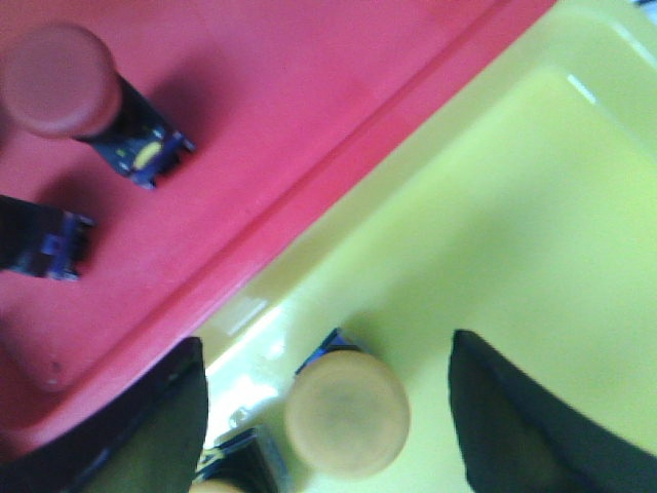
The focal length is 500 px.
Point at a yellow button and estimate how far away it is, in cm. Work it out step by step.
Location: (346, 414)
Opposite edges: (295, 376), (398, 453)
Span in pixels = sqrt((398 - 295)**2 + (453 - 376)**2) = 129 px
Physical span ~ 3.8 cm
Distance = focal length * physical span / span in pixels = 500 * 3.8 / 129 = 14.7 cm
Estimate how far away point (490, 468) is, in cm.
9.2
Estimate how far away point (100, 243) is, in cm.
23.8
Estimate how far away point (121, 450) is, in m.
0.071
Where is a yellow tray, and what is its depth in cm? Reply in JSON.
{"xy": [513, 226], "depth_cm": 22.9}
